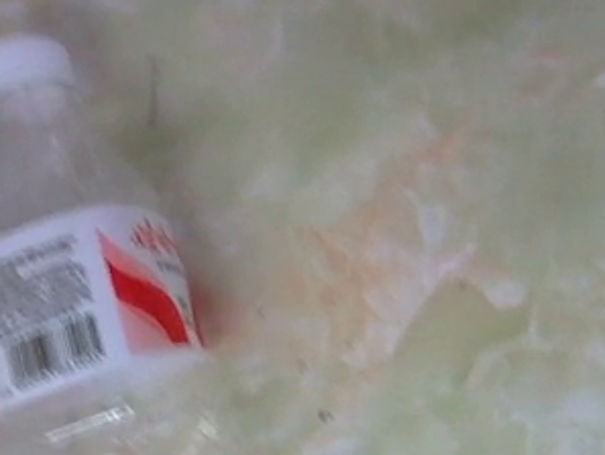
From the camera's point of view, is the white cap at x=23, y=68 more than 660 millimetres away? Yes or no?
No

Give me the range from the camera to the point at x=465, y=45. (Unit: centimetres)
26.3 centimetres, roughly.

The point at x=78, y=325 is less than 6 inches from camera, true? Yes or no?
No

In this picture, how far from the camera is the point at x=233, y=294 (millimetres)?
The camera is 281 millimetres from the point at x=233, y=294.

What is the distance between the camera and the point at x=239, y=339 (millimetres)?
Approximately 279 millimetres.

